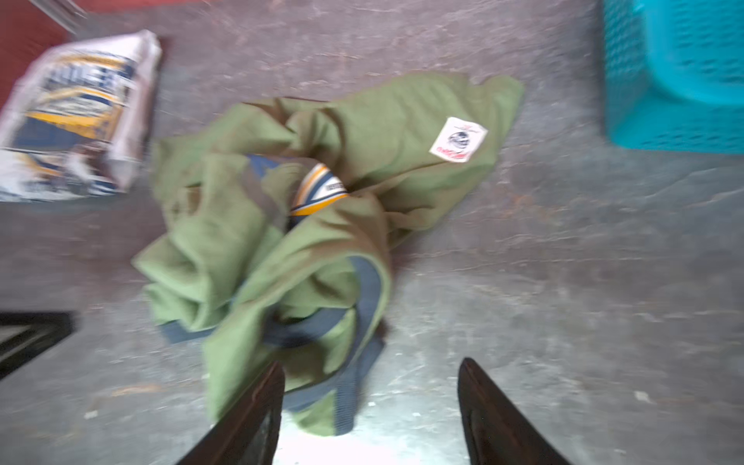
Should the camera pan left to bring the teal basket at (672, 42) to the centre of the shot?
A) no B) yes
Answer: A
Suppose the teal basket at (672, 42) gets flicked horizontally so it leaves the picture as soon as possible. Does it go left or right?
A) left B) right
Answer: B
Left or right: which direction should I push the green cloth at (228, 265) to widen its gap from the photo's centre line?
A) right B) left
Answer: B
